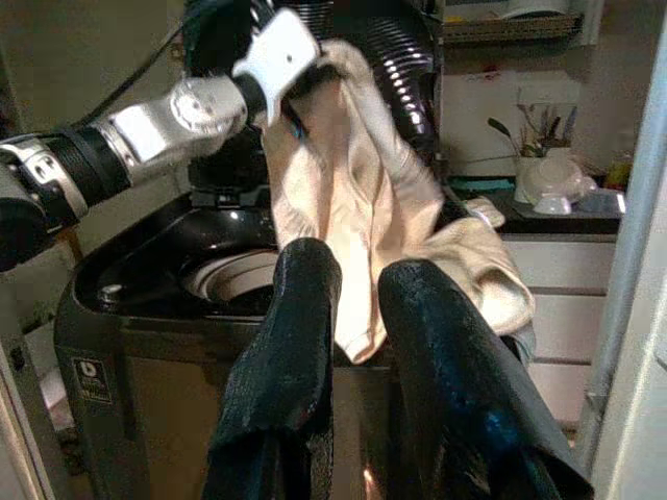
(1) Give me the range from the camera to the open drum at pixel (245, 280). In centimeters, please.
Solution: Around 88.6 cm.
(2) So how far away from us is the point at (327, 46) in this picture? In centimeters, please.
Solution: Around 41.5 cm.
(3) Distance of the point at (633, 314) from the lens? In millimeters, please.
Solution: Around 338 mm.
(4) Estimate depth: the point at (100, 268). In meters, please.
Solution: Around 0.586 m.
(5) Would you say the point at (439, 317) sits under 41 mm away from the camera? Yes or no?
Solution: No.
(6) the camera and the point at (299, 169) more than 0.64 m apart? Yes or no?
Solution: No.
